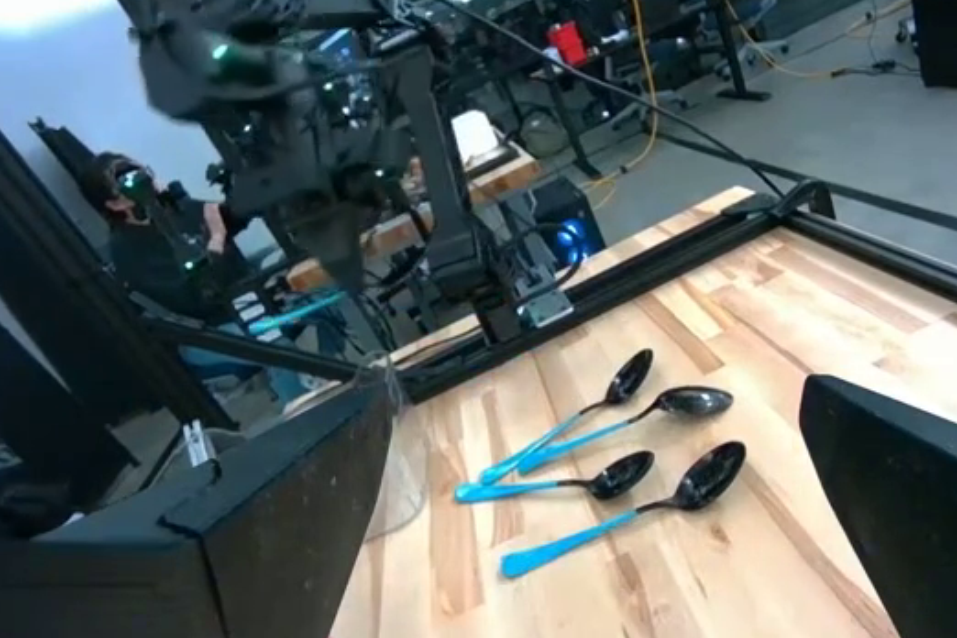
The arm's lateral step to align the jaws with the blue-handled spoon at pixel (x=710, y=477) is 4.1 inches to the right.
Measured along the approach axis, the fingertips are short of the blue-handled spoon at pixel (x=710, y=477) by 10.5 inches.
